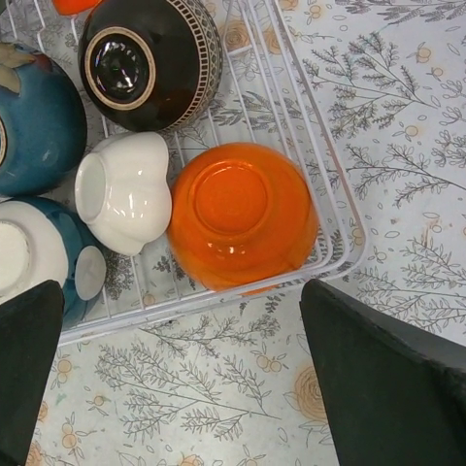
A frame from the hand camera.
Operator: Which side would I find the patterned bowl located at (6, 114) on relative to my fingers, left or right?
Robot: left
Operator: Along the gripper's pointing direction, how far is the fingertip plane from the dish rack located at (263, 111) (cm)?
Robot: 23.8 cm
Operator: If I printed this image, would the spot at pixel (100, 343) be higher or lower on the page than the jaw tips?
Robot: lower
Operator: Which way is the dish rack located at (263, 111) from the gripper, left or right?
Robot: right
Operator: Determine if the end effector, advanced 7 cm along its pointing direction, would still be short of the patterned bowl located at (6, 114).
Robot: yes
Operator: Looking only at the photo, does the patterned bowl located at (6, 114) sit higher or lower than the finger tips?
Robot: higher
